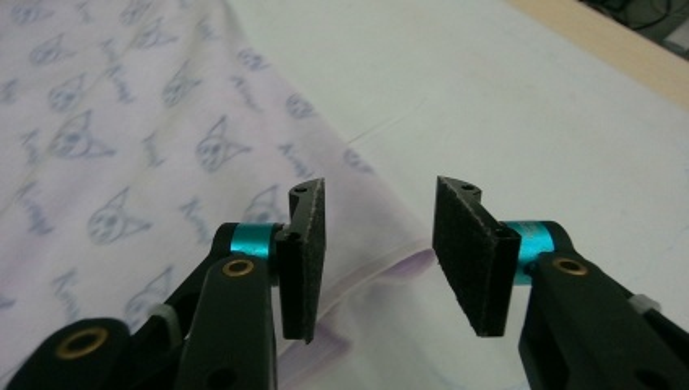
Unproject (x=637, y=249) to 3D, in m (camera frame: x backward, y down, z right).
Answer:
(-0.159, 0.025, 0.133)

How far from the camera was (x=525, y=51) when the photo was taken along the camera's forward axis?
0.748 ft

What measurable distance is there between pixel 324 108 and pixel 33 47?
0.21 meters

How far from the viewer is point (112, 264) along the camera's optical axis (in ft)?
0.51

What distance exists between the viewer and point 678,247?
0.521 ft

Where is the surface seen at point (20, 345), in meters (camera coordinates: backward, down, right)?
(-0.140, 0.060, -0.129)

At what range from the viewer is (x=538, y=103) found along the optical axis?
0.20 meters

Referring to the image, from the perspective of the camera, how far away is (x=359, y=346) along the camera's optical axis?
0.460ft

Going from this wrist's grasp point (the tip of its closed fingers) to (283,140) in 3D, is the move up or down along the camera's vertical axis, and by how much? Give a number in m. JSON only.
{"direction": "up", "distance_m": 0.035}

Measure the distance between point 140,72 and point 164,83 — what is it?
0.86 inches

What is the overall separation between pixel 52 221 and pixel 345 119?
154 mm

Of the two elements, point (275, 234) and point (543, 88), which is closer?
point (275, 234)

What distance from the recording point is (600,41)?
25.3 cm

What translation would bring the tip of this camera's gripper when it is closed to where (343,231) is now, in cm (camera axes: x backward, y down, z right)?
(-4.6, 1.0, -0.9)

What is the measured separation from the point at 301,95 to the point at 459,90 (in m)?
0.09

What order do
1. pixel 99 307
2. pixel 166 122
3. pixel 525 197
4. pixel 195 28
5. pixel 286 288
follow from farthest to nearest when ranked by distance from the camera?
pixel 195 28
pixel 166 122
pixel 525 197
pixel 99 307
pixel 286 288

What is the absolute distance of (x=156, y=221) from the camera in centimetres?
16.8

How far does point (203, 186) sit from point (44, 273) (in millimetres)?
77

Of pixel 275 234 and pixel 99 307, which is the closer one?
pixel 275 234

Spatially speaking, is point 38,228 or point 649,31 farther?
point 649,31

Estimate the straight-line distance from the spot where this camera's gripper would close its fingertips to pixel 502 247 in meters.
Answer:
0.05

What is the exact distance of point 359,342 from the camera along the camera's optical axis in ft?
0.46

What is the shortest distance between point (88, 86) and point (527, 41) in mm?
284

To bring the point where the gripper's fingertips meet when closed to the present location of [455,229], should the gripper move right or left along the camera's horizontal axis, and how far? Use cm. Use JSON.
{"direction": "right", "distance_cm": 2.0}

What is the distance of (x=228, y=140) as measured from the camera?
19.3 centimetres

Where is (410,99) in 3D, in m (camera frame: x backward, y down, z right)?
(-0.207, -0.056, 0.039)

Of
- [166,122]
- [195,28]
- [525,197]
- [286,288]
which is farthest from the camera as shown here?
[195,28]
